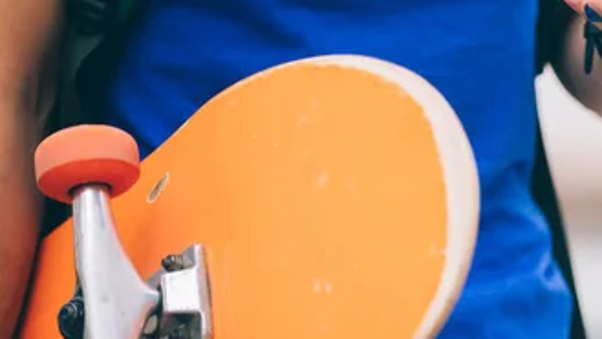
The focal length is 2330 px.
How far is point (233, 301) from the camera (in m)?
1.19
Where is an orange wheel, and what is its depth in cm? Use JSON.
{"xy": [86, 160], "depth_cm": 119.2}
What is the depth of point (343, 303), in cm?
114.6
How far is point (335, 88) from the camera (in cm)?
120.2
